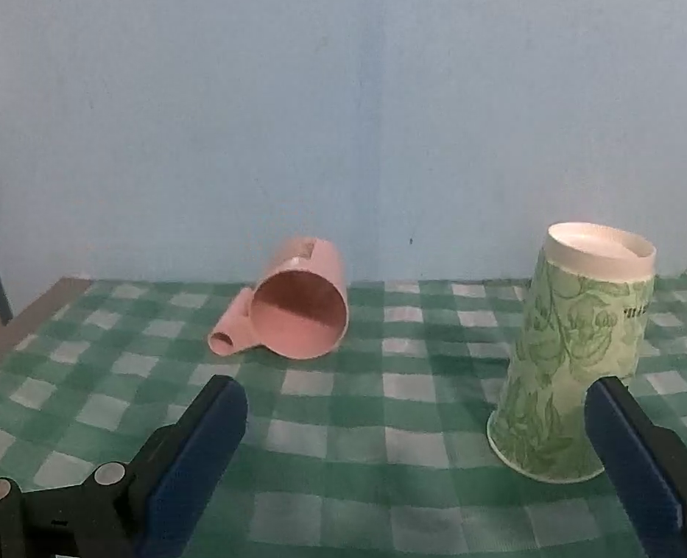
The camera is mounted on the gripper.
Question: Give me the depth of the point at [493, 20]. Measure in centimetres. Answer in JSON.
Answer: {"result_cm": 36.8}

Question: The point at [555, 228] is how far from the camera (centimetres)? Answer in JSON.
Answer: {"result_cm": 21.1}

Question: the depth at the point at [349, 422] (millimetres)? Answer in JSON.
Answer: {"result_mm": 271}

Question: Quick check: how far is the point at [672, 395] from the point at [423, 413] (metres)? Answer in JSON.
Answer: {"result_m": 0.195}

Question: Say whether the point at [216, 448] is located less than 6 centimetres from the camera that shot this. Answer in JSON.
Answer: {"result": false}

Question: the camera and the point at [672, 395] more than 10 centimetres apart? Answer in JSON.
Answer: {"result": true}

